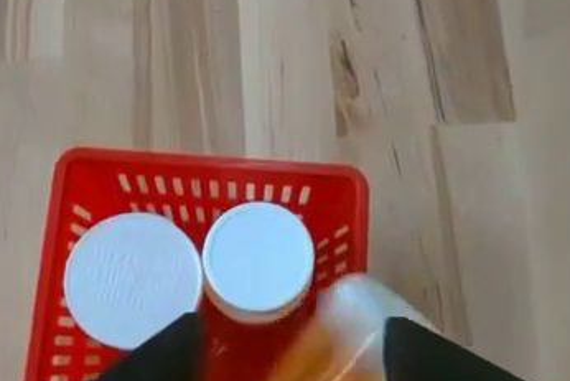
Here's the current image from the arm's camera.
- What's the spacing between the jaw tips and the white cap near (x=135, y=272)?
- Looks like 3.2 inches.
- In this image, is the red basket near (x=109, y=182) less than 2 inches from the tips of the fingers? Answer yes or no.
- No.
